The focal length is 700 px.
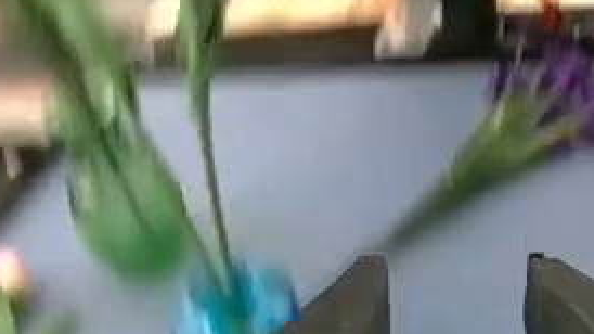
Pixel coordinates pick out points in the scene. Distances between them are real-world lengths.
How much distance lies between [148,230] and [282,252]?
9.1 cm

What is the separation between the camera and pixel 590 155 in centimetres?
48.1

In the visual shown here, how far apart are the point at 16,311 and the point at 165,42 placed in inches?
14.44

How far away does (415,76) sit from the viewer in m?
0.62

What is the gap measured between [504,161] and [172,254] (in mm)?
241

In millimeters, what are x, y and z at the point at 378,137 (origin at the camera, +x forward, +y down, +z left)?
(568, -24, -68)

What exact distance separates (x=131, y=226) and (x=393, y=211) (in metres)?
0.18

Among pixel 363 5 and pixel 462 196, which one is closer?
pixel 462 196

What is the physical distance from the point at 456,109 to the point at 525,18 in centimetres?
11.2

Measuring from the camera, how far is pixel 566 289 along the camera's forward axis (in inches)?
3.43

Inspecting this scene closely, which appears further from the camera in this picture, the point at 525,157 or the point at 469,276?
the point at 525,157

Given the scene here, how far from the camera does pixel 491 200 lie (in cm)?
47.5

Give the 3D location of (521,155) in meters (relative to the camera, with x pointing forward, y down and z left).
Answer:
(0.481, -0.008, -0.159)

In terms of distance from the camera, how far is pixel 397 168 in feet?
1.74

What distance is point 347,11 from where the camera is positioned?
737mm

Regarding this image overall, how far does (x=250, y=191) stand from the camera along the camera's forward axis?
561 mm

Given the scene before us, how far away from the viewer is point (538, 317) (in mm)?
92

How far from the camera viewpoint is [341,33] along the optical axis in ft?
2.33

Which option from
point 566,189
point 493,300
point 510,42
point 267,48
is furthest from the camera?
point 267,48

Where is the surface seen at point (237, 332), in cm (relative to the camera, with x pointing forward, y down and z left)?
(33.5, 7.7, 2.6)

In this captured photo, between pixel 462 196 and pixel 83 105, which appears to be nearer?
pixel 83 105

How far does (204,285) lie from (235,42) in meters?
0.45

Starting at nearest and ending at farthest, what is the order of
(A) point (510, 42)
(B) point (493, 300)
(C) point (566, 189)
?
1. (B) point (493, 300)
2. (C) point (566, 189)
3. (A) point (510, 42)
